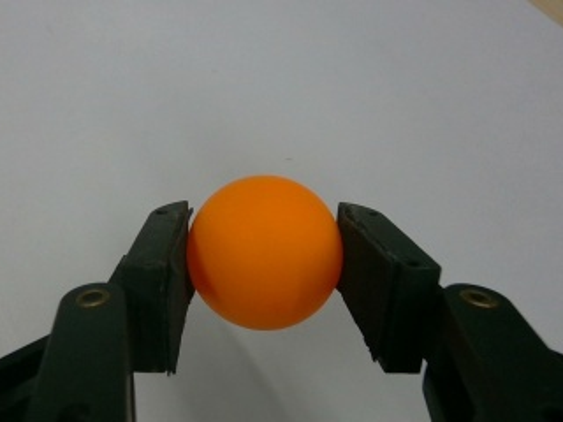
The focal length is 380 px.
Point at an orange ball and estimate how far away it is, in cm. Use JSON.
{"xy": [264, 236], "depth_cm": 7.5}
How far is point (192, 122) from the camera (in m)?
0.192
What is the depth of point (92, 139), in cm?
18.0
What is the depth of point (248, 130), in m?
0.195
